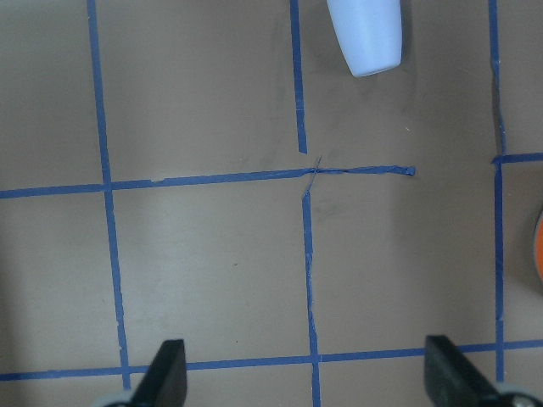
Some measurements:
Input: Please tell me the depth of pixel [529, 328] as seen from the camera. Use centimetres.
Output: 50.4
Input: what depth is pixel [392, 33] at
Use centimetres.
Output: 42.5
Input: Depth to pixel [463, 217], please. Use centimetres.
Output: 49.2
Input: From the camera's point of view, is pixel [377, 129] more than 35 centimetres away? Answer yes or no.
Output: Yes.
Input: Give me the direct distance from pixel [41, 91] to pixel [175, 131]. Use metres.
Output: 0.170
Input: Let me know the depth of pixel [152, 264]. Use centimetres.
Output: 49.9
